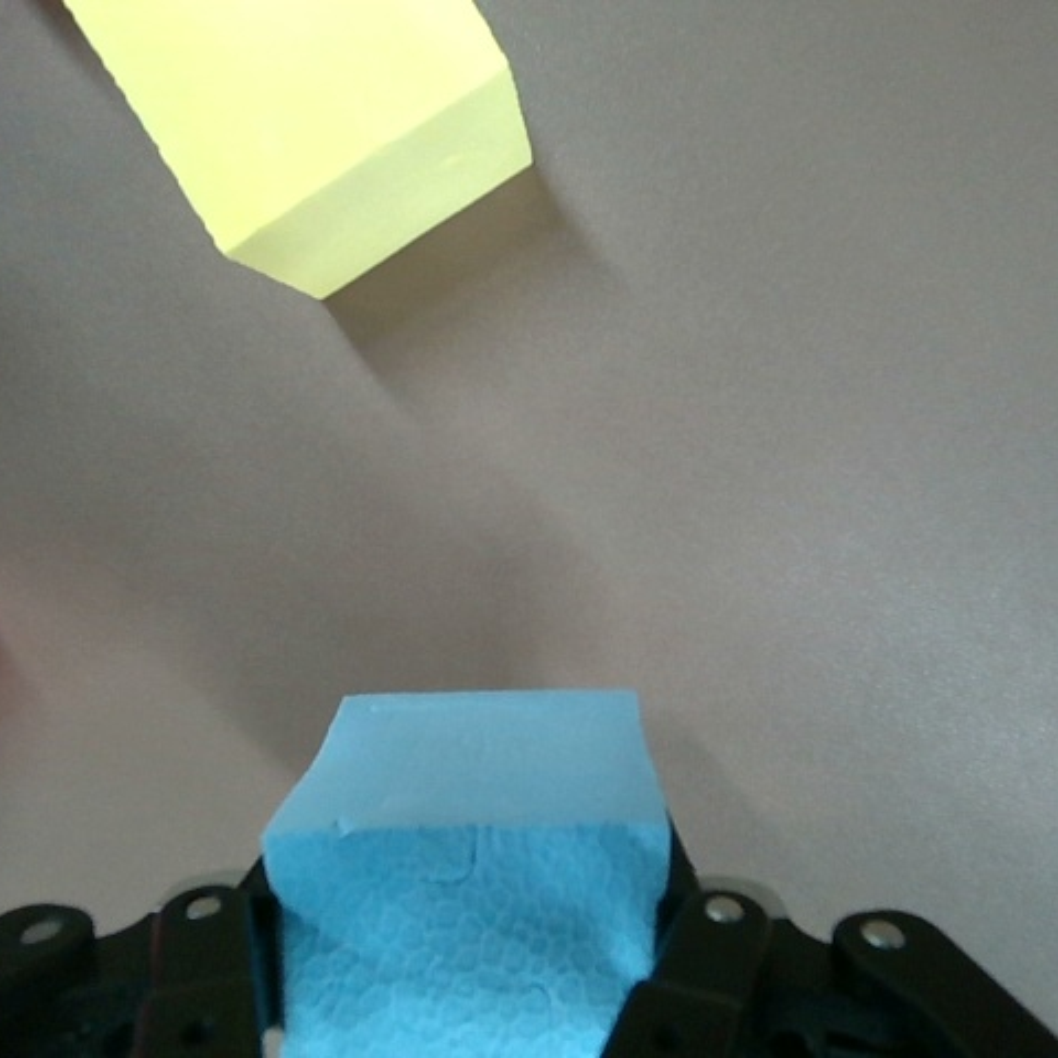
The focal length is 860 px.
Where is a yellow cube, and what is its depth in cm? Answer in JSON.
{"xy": [322, 131], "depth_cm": 14.9}
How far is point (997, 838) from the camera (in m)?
0.22
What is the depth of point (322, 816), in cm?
12.0
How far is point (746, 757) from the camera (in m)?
0.22
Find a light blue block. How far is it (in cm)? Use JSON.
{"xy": [466, 854], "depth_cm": 11.6}
